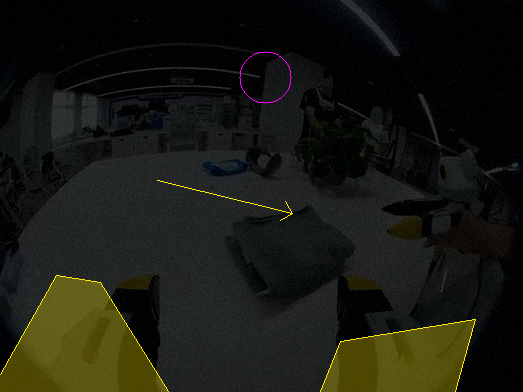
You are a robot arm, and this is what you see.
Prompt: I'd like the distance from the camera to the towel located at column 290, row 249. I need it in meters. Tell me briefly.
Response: Close to 0.251 meters.

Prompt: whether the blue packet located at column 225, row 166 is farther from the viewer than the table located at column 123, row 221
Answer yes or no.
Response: Yes

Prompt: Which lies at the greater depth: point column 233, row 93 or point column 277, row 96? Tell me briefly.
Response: Point column 233, row 93 is more distant.

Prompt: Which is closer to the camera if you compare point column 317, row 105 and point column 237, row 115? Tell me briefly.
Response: I'd say point column 317, row 105.

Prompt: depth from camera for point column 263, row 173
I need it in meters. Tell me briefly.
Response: The camera is 0.711 meters from point column 263, row 173.

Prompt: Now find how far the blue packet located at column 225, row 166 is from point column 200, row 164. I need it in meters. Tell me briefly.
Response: Straight line: 0.151 meters.

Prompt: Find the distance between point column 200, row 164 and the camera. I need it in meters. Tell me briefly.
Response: It's about 0.765 meters away.

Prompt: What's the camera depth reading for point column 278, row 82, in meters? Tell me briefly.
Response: Approximately 3.292 meters.

